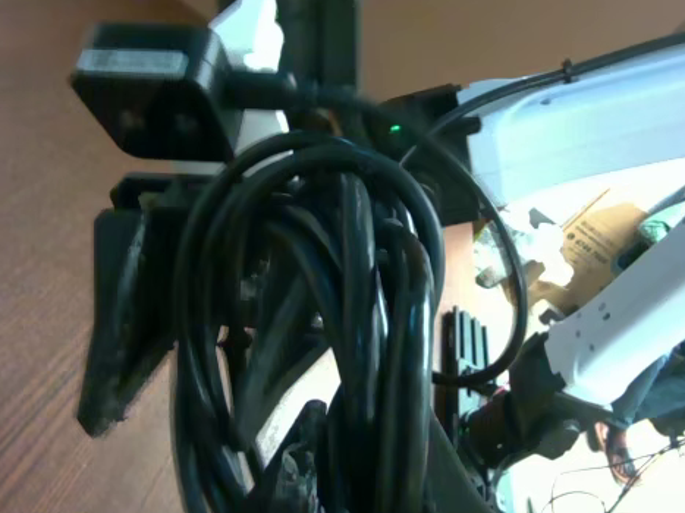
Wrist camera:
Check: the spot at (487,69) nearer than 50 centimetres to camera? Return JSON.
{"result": false}
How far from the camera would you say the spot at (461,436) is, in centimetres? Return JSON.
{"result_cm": 47.7}
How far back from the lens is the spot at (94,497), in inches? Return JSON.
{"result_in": 12.2}
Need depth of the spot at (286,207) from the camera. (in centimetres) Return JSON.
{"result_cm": 12.6}
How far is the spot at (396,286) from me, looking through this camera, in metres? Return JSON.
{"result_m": 0.100}
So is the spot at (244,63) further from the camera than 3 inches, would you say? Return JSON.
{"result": true}
